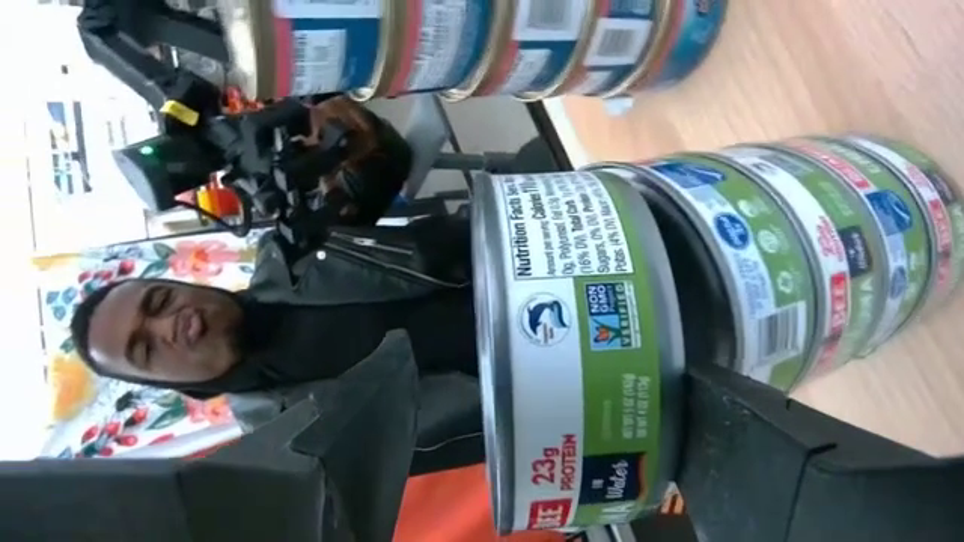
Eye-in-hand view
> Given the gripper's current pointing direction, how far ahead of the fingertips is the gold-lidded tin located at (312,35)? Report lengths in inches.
2.9 inches
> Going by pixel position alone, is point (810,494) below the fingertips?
Yes
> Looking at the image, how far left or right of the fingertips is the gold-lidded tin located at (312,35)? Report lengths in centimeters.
Left by 6.6 centimeters
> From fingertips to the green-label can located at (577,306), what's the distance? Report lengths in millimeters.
24 millimeters
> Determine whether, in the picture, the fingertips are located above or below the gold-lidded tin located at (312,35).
Below
